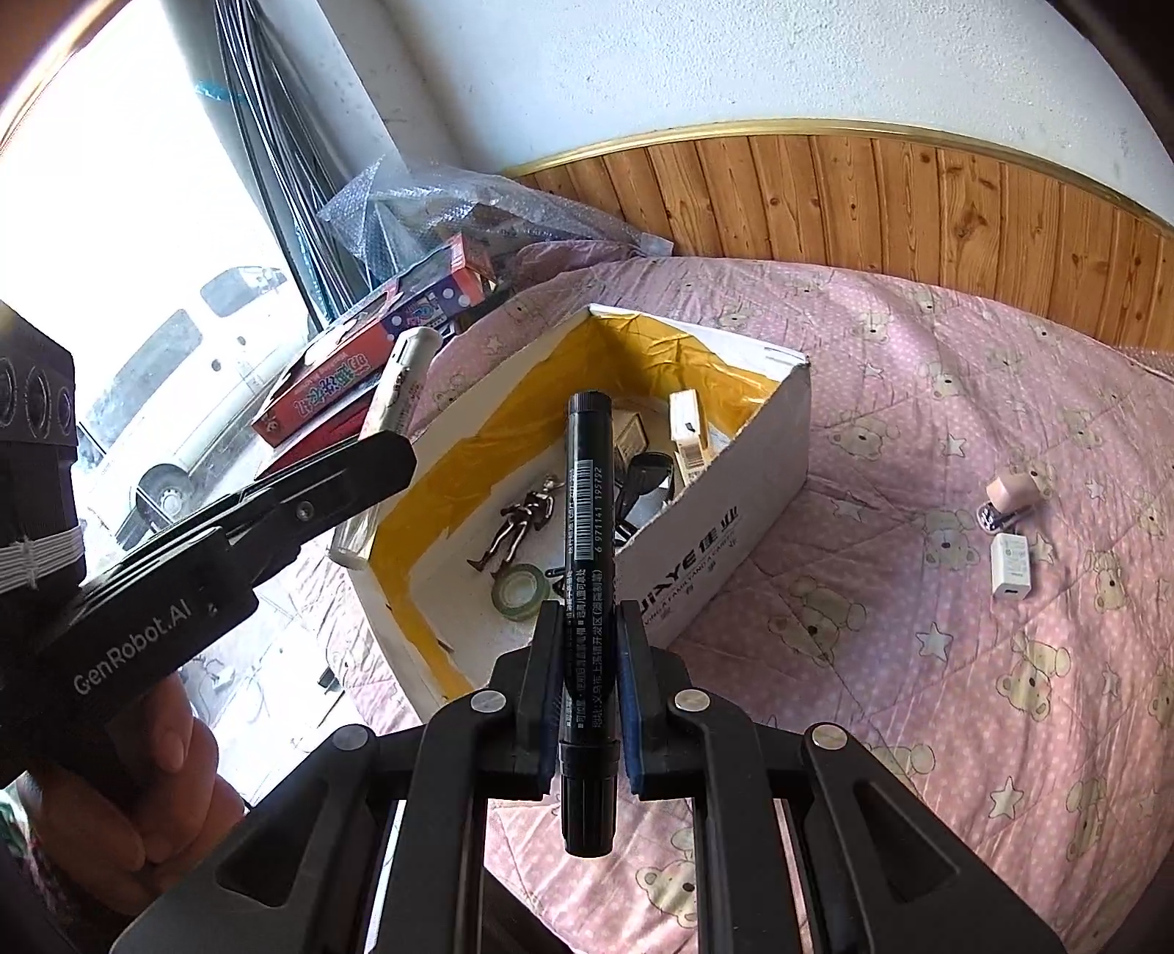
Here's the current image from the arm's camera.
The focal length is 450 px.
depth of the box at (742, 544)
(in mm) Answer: 295 mm
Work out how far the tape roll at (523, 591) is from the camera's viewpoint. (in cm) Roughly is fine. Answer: 36 cm
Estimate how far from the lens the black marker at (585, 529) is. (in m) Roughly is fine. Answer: 0.12 m
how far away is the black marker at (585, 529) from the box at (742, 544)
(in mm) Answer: 204 mm
